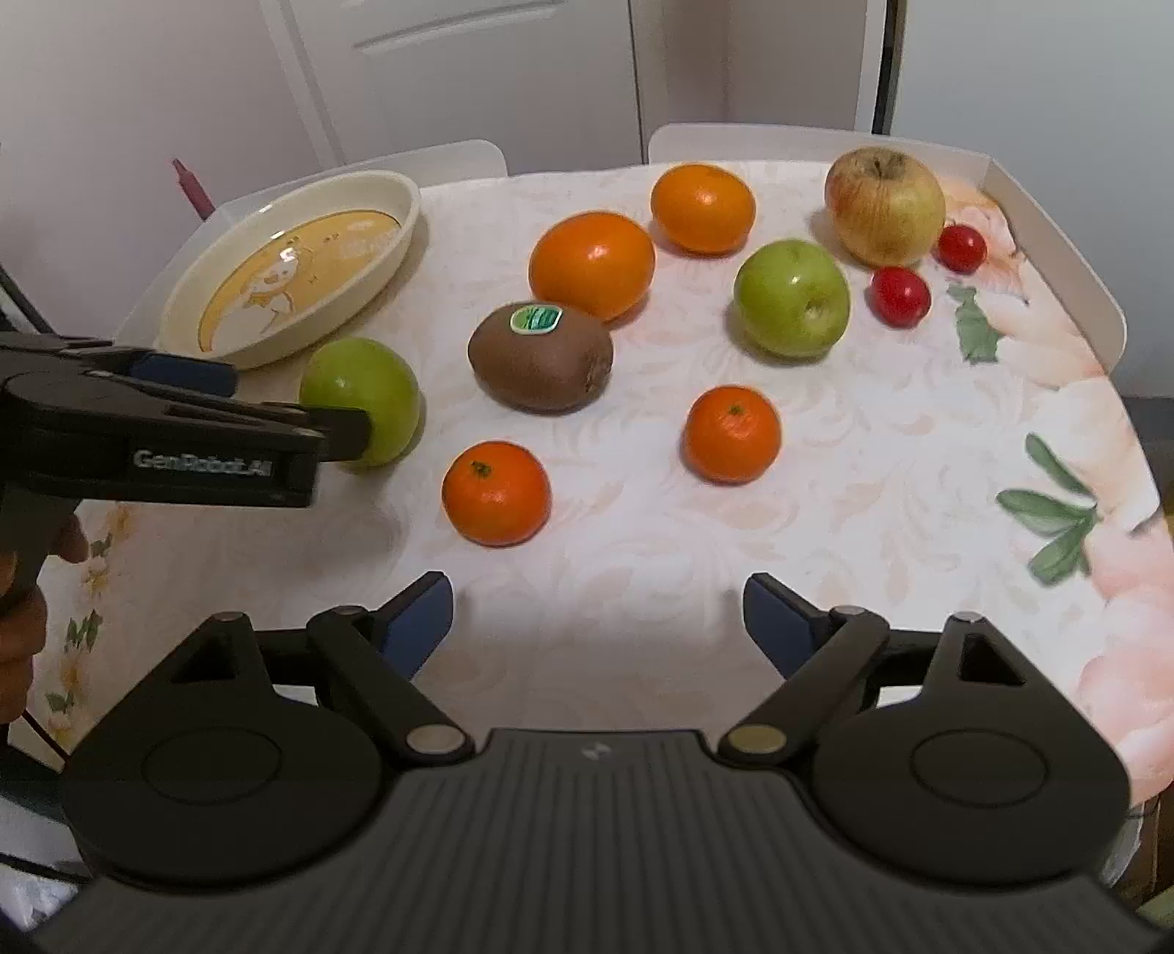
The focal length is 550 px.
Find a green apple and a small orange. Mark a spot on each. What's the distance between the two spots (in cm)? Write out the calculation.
Green apple: at (348, 372), depth: about 20.4 cm
Small orange: at (495, 492), depth: about 18.7 cm
Gap across the image: about 8.0 cm
Depth gap = 20.4 - 18.7 = 1.7 cm
Total distance = sqrt(gap across the image^2 + depth gap^2) = sqrt(8.0^2 + 1.7^2) = 8.2 cm
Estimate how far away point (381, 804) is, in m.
0.046
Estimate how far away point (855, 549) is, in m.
0.186
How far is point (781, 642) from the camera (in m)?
0.115
